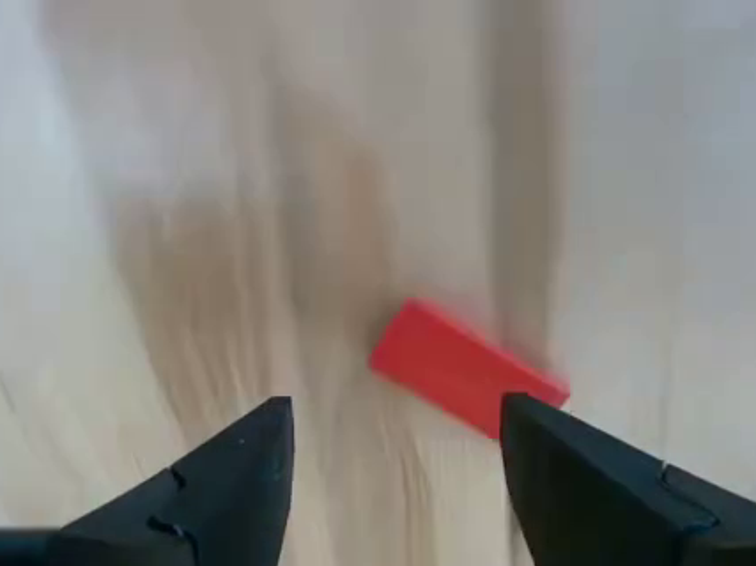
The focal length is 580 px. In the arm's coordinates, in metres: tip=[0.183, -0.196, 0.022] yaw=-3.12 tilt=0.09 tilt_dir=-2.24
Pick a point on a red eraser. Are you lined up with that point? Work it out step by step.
Red eraser: pixel (432, 354)
Where the gripper would land: (382, 366)
Error right in the image ~ 0.012 m
Error up in the image ~ 0.003 m
Image right, in the arm's axes = (cos(yaw), sin(yaw)) = (cos(-3.12), sin(-3.12)) = (-1.000, -0.022)
Image up, in the arm's axes = (-sin(yaw), cos(yaw)) = (0.022, -1.000)
Move = error right * image right + error up * image up = 0.012 * (-1.000, -0.022) + 0.003 * (0.022, -1.000) = (-0.012, -0.003) m
Target = tip + move = (0.183, -0.196) + (-0.012, -0.003) = (0.171, -0.199) m
Length of the move = sqrt((-0.012)**2 + (-0.003)**2) = 0.012 m
Lined up (within 0.02 m)? 0.012 < 0.02, so yes
